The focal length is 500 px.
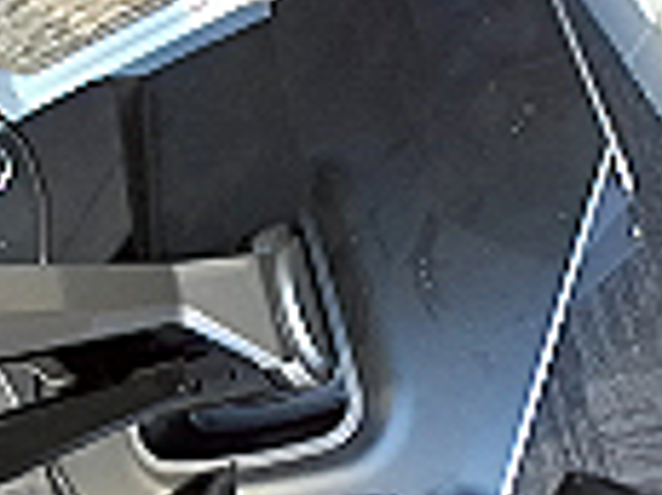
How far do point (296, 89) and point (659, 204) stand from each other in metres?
0.468

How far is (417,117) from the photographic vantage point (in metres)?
0.421

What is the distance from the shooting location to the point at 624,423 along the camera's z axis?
0.630 metres

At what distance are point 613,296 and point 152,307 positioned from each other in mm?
587

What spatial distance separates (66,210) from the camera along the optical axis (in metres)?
0.531

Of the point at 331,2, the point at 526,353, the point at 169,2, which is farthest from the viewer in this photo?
the point at 169,2

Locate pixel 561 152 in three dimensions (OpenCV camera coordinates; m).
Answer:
(0.171, -0.071, 0.382)

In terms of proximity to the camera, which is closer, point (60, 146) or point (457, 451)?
point (457, 451)

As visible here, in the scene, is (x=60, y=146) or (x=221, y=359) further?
(x=60, y=146)

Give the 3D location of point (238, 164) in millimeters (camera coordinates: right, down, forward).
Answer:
(-93, -84, 504)

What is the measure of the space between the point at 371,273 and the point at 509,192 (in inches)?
4.84

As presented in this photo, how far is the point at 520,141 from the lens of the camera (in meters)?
0.392

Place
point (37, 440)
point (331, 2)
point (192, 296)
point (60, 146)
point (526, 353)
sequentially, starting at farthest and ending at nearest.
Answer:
point (60, 146) > point (331, 2) > point (526, 353) > point (192, 296) > point (37, 440)

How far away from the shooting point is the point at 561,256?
37.2 centimetres

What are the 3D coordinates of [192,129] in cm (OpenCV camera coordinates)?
(-14.9, -12.7, 53.6)

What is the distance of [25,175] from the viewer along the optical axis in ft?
1.824

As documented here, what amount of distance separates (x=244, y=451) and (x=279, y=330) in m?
0.138

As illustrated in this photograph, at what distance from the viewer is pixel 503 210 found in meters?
0.389

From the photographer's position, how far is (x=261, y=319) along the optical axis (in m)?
0.322

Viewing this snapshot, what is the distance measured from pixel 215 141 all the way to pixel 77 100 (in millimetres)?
173

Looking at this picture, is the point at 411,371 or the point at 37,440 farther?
the point at 411,371

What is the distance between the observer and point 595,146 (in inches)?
14.80

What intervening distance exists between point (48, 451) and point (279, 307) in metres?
0.177
